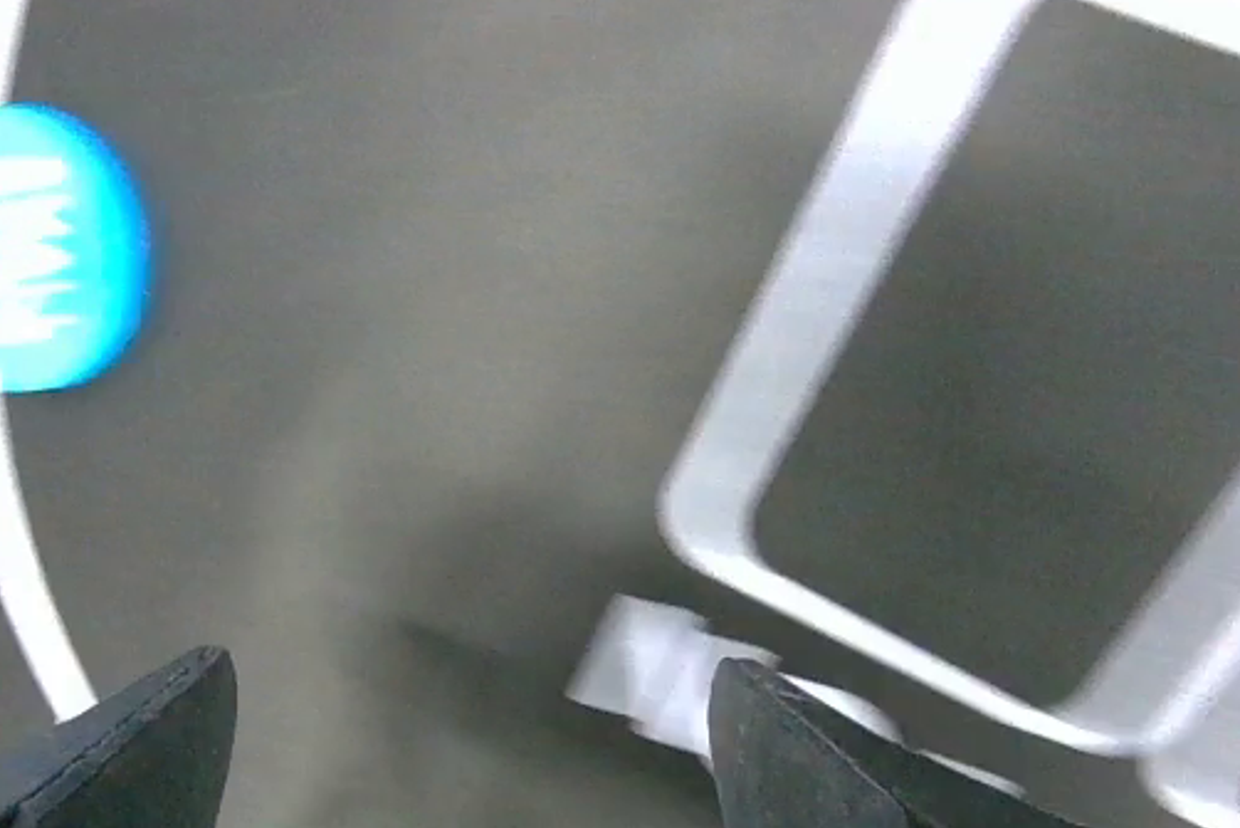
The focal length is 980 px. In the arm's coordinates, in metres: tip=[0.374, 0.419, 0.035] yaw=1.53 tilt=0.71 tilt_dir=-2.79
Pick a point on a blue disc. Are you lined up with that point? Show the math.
Blue disc: pixel (16, 233)
Spot straight below the gripper: (514, 633)
Error right in the picture ≈ -0.093 m
Error up in the picture ≈ 0.068 m
Picture right, in the arm's axes = (cos(yaw), sin(yaw)) = (cos(1.53), sin(1.53)) = (0.041, 0.999)
Picture up, in the arm's axes = (-sin(yaw), cos(yaw)) = (-0.999, 0.041)
Move = error right · picture right + error up · picture up = -0.093 · (0.041, 0.999) + 0.068 · (-0.999, 0.041) = (-0.072, -0.090) m
Goal = tip + move = (0.374, 0.419) + (-0.072, -0.090) = (0.302, 0.329) m
Distance to move = √((-0.072)² + (-0.090)²) = 0.115 m
Lined up (within 0.02 m)? 0.115 ≥ 0.02, so no
